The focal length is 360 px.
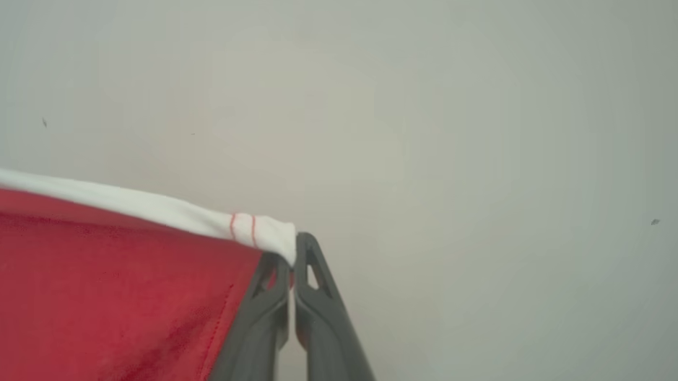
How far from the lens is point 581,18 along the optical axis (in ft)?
0.985

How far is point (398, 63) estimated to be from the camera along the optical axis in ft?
1.047

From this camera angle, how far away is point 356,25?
316 mm

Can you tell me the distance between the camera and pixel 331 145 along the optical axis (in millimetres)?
340

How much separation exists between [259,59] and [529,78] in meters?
0.228

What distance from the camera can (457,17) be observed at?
0.308 meters

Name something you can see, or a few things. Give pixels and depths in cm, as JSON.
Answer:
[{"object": "plain wall", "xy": [492, 94], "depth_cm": 32.0}]

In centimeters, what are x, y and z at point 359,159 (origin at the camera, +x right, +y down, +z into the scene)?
(1.9, -2.9, 34.1)

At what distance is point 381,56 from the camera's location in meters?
0.319

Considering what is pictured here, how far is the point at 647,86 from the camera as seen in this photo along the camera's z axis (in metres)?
0.304

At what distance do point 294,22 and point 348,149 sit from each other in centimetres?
11.7

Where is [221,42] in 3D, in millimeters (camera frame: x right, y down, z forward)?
(-107, -133, 328)

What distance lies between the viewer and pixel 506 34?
307 mm

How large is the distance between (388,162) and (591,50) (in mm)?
177

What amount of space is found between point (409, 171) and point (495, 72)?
10.4 centimetres
